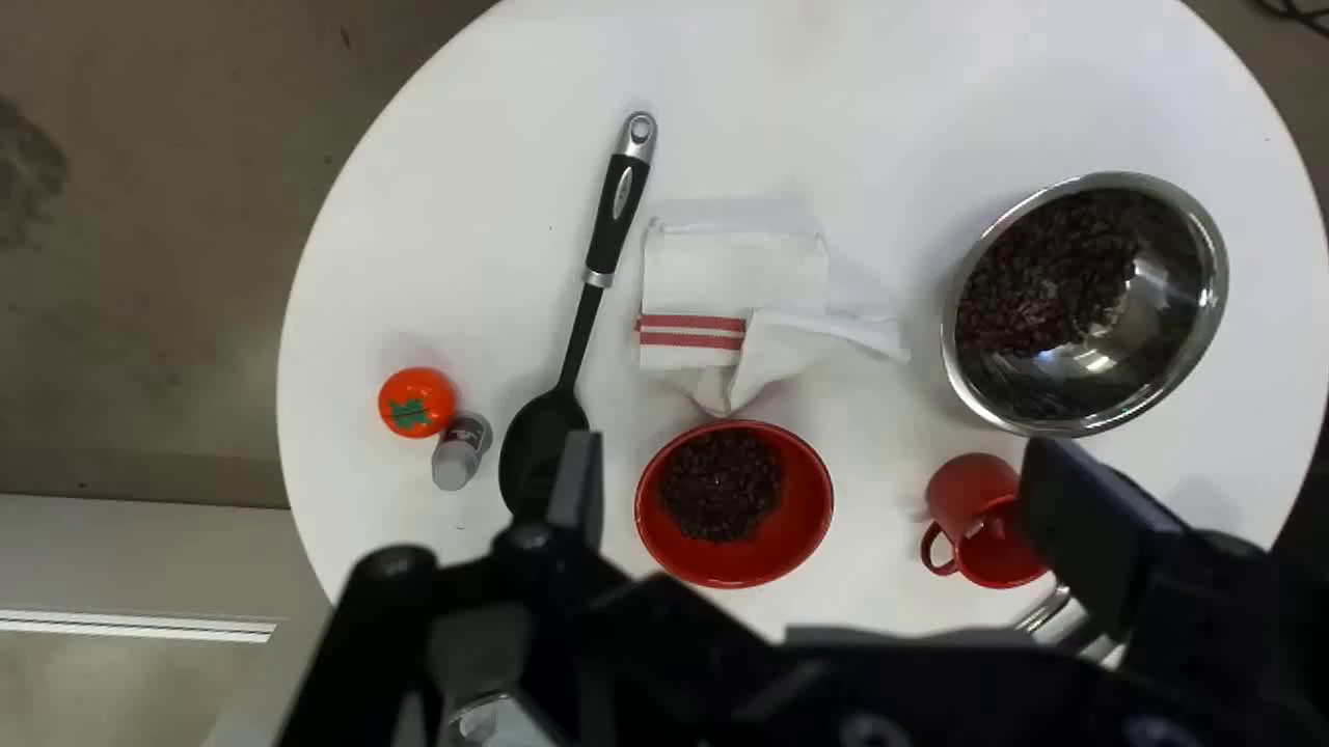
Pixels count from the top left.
Question: so where's the small grey shaker relative to the camera? x, y, z please, in centimeters, axes x right, y down, z forward.
Answer: (-16.3, 6.1, 59.6)

Question: pos of the red mug relative to cam, x right, y down, z forward, in centimeters
Answer: (23.0, 8.5, 58.1)

